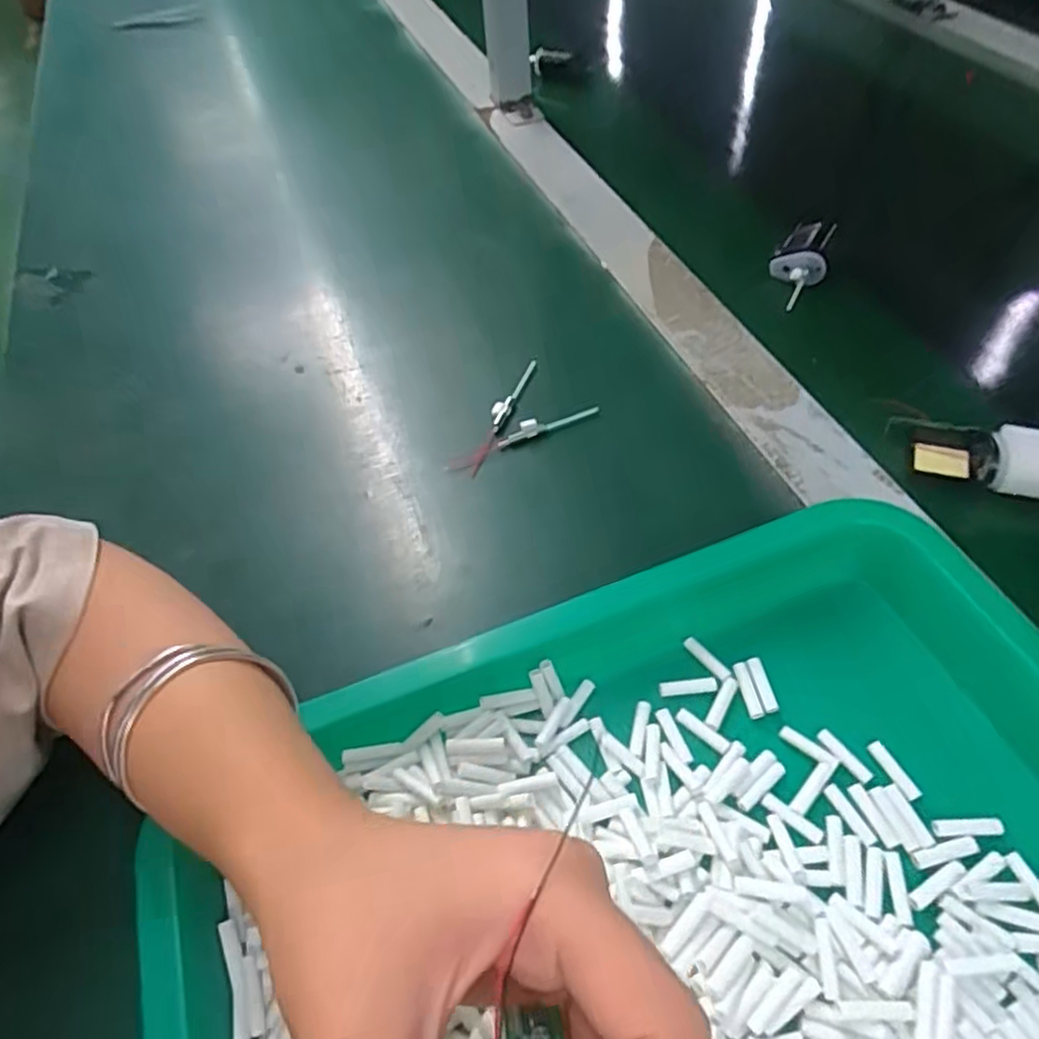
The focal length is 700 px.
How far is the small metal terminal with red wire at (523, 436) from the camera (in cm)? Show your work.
Edge pixels: (454, 472), (594, 406)
Physical span ≈ 8.5 cm
Span in pixels = √((594 − 454)² + (472 − 406)²) = 155 px
Distance from the camera = focal length × physical span / span in pixels = 700 × 8.5 / 155 = 38.4 cm
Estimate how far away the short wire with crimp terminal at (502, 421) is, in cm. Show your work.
Edge pixels: (534, 357), (471, 473)
Physical span ≈ 7.4 cm
Span in pixels = √((534 − 471)² + (473 − 357)²) = 132 px
Distance from the camera = focal length × physical span / span in pixels = 700 × 7.4 / 132 = 39.2 cm
